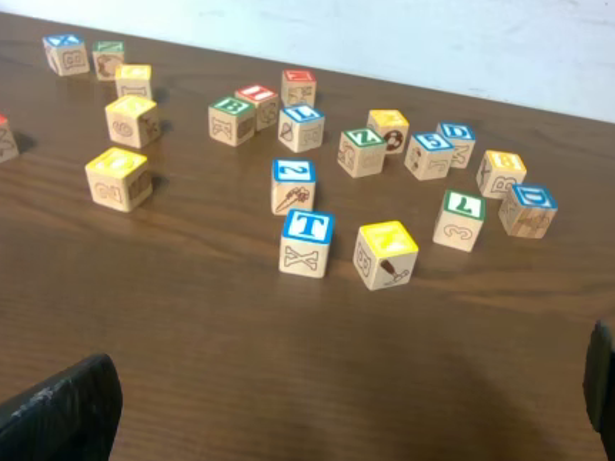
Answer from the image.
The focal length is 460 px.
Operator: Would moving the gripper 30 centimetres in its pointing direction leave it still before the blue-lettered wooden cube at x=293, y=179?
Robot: No.
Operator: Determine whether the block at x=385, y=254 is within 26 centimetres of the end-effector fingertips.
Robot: Yes.
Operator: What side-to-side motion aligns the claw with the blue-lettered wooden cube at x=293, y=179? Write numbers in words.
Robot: Left: four centimetres.
